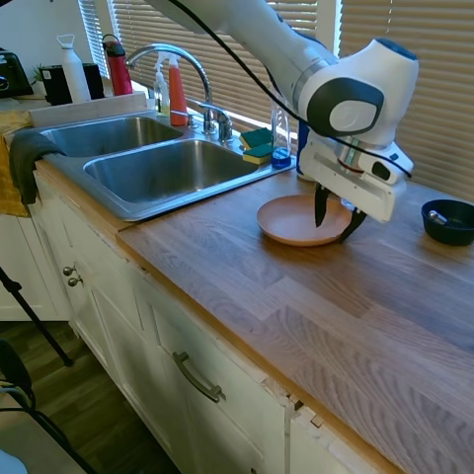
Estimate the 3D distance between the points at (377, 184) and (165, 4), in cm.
37.9
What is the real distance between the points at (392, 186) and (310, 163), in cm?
16.3
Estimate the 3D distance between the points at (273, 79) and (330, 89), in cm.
13.0
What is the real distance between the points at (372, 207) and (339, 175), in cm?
8.0
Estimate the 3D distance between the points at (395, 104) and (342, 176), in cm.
15.5
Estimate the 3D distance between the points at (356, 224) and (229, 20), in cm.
39.6
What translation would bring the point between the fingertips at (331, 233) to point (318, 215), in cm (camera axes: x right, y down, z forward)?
-2.6, -3.4, -1.2
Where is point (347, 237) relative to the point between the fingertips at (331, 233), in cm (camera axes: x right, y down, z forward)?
2.5, 0.8, -3.8
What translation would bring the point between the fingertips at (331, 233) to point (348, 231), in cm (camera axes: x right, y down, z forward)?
2.5, -0.3, -4.5
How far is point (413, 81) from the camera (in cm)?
52.7
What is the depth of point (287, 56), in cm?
54.5
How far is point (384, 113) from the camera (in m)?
0.543
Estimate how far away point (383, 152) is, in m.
0.590
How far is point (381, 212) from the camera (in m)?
0.632
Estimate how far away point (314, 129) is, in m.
0.520
